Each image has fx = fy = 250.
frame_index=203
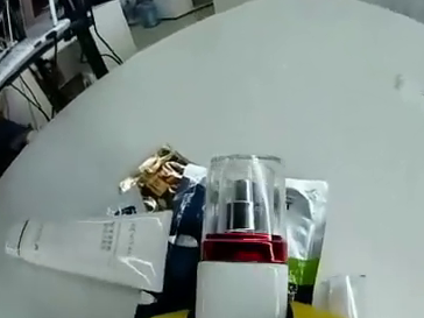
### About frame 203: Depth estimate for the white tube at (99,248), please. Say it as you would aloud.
One hundred sixty-one millimetres.

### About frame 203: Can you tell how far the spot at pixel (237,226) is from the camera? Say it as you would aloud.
Ninety-six millimetres.

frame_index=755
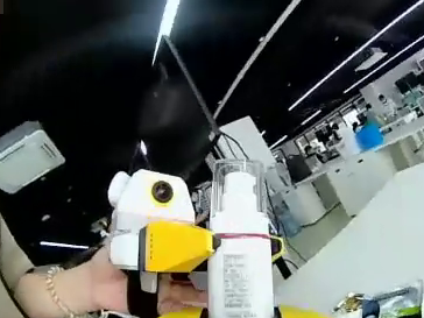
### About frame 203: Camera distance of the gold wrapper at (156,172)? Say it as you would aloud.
Two hundred eighteen millimetres.

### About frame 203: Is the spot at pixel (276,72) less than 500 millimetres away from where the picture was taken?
Yes.

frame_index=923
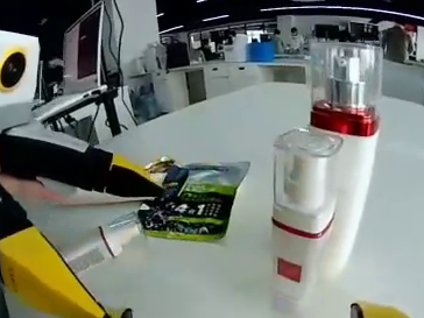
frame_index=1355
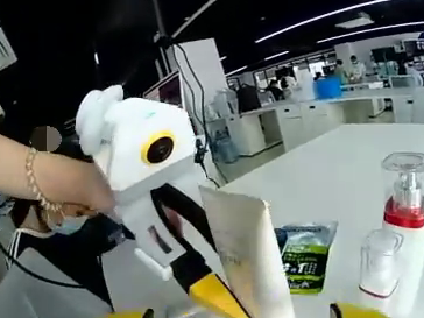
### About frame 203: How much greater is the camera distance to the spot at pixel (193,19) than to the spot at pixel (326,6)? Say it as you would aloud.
Two thousand two hundred eighty-two millimetres.

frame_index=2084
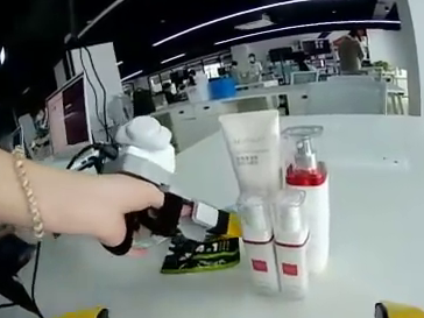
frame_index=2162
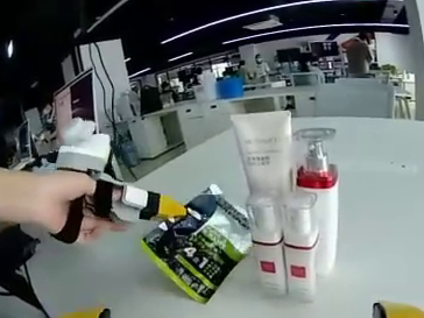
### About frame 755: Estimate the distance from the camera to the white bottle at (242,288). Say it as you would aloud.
Ninety-four millimetres.

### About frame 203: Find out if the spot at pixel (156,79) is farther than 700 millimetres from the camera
No.

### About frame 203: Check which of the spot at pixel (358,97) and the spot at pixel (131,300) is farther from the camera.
The spot at pixel (358,97).

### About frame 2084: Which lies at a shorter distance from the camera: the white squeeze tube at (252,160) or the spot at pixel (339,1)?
The white squeeze tube at (252,160).

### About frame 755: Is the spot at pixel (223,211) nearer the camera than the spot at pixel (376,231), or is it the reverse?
The spot at pixel (223,211).

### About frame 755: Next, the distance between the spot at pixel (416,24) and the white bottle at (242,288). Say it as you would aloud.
Five thousand nine hundred twenty-eight millimetres.

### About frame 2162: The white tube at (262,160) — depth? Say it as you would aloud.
Two hundred thirty-six millimetres.

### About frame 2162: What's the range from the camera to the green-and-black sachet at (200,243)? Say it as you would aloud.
Two hundred ninety-six millimetres.

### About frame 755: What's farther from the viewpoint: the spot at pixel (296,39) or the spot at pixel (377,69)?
The spot at pixel (377,69).

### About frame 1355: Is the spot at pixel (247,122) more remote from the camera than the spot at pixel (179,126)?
Yes.

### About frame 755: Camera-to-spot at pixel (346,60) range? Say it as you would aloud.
Four thousand one hundred eighty millimetres.

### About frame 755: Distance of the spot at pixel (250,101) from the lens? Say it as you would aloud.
Four thousand seven hundred eighty-nine millimetres.

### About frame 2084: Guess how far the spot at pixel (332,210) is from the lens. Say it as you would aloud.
Three hundred forty-seven millimetres.

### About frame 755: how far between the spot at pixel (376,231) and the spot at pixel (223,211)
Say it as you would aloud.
Six hundred forty-five millimetres.

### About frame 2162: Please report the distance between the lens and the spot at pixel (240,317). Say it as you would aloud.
Two hundred fourteen millimetres.

